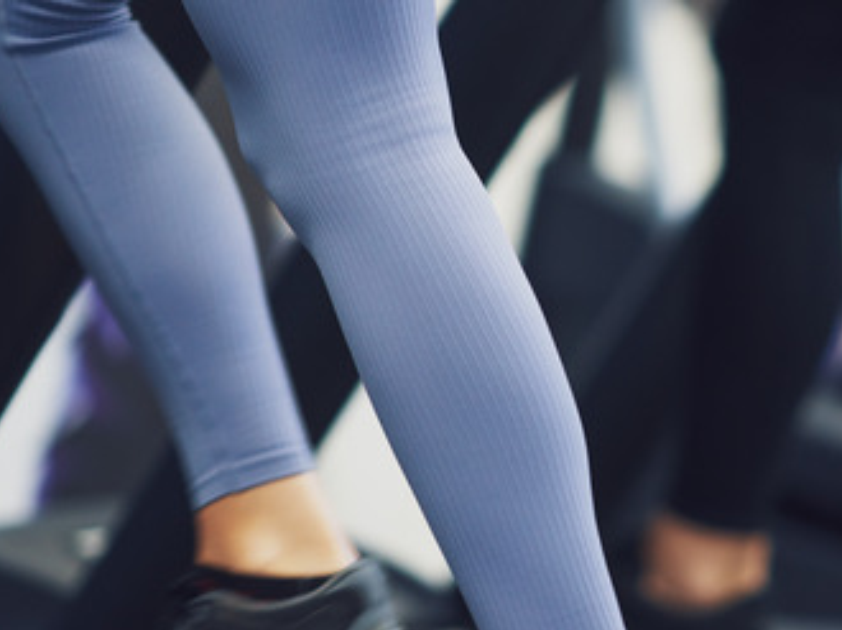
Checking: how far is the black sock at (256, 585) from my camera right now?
approx. 7.4 ft
